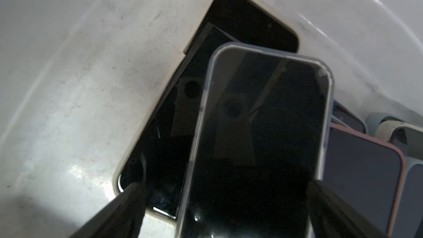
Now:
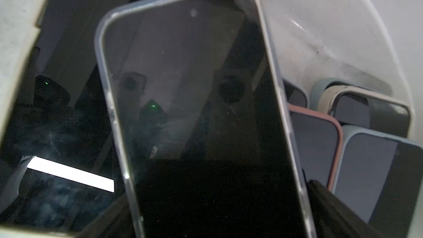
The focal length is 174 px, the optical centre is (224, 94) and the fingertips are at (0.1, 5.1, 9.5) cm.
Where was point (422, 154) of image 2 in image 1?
out of view
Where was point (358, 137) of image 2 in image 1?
[417, 167]
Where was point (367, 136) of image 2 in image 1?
out of view
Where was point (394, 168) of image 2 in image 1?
out of view
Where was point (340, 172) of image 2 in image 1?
[402, 194]
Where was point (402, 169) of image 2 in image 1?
out of view
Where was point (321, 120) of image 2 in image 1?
[387, 149]
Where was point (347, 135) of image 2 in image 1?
[409, 165]
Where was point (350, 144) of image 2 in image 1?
[411, 172]
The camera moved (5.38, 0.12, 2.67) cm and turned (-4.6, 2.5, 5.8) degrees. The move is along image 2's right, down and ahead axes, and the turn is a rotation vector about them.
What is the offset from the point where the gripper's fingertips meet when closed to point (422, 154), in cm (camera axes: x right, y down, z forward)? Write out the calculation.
Same point in image 1: out of view, so can't triangulate
Estimated depth ≈ 13.0 cm
Right of the camera ≈ 14.9 cm
Down from the camera ≈ 4.2 cm
Offset = (right, down, depth) - fingertips = (14.9, 4.2, 13.0) - (0.1, 5.1, 9.5) = (14.8, -0.9, 3.5) cm
Between the fingers? no
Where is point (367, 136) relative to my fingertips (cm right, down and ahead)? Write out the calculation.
Same point in image 1: out of view, so can't triangulate
Estimated depth ≈ 11.9 cm
Right of the camera ≈ 9.8 cm
Down from the camera ≈ 2.7 cm
Offset = (right, down, depth) - fingertips = (9.8, 2.7, 11.9) - (0.1, 5.1, 9.5) = (9.7, -2.4, 2.4) cm
Between the fingers? no
